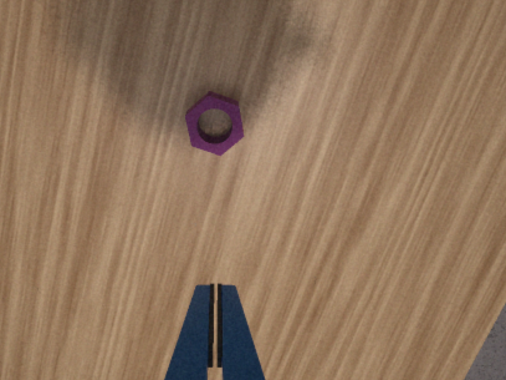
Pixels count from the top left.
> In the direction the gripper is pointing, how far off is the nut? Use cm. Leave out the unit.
15.2
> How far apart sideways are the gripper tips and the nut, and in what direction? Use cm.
left by 0.6
